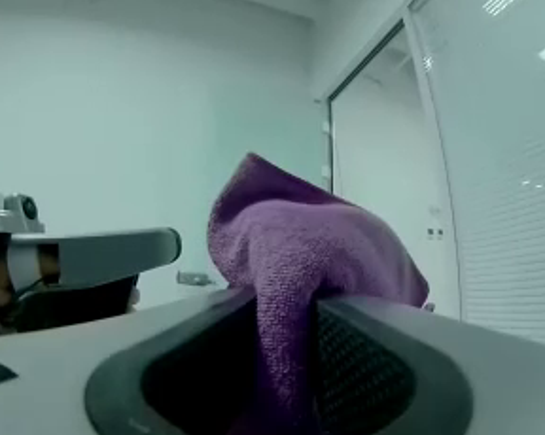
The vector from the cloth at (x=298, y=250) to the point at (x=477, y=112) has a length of 3.5ft.
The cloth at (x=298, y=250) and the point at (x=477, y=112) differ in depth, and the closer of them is the cloth at (x=298, y=250).
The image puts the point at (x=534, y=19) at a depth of 1.8ft.
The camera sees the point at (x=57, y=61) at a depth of 5.4ft.
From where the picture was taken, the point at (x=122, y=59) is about 5.9ft away.
